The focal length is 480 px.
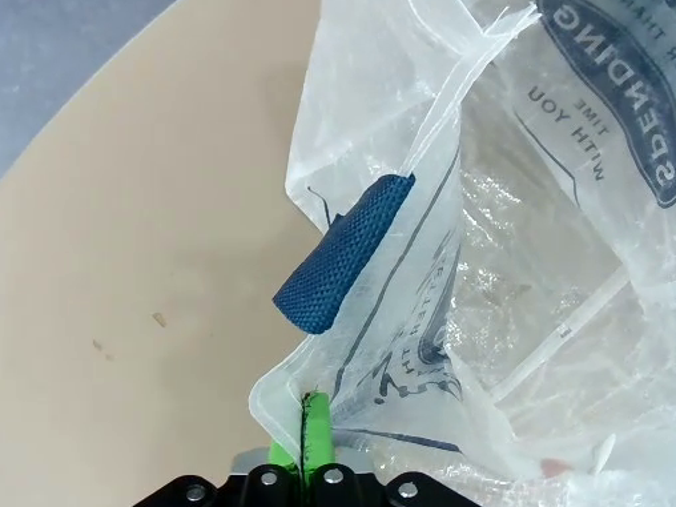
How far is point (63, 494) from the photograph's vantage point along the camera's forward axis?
0.347 meters

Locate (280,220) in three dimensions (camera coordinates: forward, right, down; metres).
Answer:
(0.352, -0.042, -0.025)

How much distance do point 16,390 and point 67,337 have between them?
8.0 cm

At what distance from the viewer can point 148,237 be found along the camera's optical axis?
0.350m

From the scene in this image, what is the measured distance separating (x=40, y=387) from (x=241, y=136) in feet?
0.893

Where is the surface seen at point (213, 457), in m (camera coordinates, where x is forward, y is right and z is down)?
(0.352, -0.098, 0.162)

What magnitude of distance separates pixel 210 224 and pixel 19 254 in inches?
6.90

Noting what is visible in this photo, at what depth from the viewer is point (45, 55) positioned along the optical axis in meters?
1.195

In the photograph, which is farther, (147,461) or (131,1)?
(131,1)

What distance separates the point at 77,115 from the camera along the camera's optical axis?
1.141 ft

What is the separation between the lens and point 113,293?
1.145 ft

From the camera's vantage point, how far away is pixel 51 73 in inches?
47.07

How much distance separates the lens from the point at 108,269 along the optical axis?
0.349 metres

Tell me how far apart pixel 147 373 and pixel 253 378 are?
0.086 metres

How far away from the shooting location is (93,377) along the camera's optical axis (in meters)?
0.349

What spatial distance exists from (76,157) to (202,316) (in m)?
0.168

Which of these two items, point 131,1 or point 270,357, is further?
point 131,1

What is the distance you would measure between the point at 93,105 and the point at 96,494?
335mm

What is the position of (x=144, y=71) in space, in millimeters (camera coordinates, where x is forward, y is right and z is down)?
(348, -153, -149)

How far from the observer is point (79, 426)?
13.71 inches
